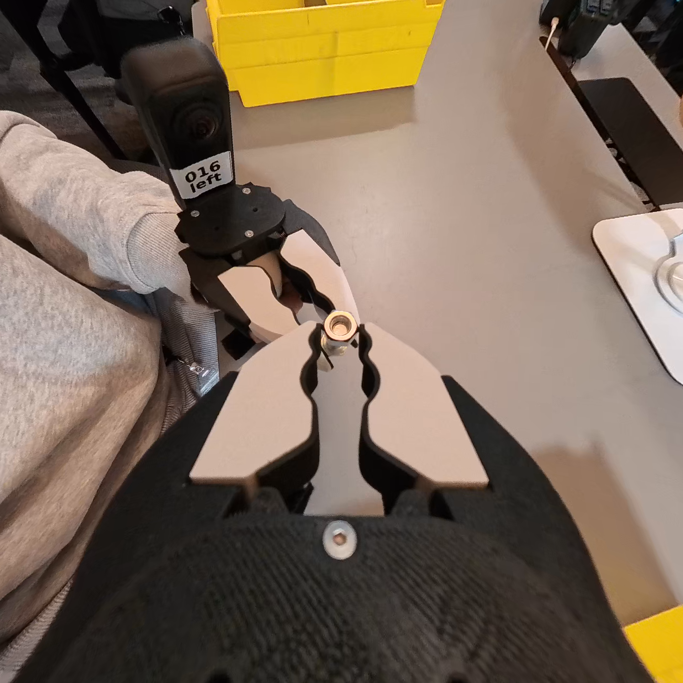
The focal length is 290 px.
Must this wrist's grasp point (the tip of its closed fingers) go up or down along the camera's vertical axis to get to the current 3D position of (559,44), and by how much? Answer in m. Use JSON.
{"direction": "up", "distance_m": 0.496}

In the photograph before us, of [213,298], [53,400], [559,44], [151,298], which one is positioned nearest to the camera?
[213,298]

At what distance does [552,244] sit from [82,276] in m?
0.547

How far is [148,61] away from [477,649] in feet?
0.689

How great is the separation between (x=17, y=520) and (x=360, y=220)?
0.427m

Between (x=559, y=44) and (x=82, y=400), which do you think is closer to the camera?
(x=82, y=400)

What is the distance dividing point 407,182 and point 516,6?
0.488 meters

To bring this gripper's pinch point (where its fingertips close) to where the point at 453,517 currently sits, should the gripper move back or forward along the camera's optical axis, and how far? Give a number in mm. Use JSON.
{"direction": "back", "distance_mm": 88}

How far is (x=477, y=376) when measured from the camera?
307 millimetres

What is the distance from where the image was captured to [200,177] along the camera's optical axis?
183 mm

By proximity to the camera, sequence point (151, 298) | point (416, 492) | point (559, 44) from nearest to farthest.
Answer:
point (416, 492)
point (151, 298)
point (559, 44)

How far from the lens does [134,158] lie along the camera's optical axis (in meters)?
1.250

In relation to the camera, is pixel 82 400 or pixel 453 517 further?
pixel 82 400

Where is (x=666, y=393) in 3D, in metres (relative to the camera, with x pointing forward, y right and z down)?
(0.310, 0.351, 0.057)

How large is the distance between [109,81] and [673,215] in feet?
7.203

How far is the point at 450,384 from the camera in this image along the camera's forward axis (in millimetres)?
93

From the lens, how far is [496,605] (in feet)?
0.142

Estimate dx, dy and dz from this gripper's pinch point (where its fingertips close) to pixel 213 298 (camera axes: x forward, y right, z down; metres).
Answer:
(0.031, -0.078, -0.019)

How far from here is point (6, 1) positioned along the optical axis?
58.6cm

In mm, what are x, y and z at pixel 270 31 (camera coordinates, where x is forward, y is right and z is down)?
(334, -82, -361)

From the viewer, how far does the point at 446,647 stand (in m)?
0.040

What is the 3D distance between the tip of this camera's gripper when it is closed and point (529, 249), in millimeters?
338

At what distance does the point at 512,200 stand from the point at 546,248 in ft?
0.267

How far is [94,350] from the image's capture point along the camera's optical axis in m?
0.262

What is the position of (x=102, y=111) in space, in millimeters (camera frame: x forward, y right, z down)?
(1343, -1118, -1076)

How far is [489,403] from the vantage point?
298 millimetres

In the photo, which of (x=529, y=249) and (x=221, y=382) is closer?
(x=221, y=382)
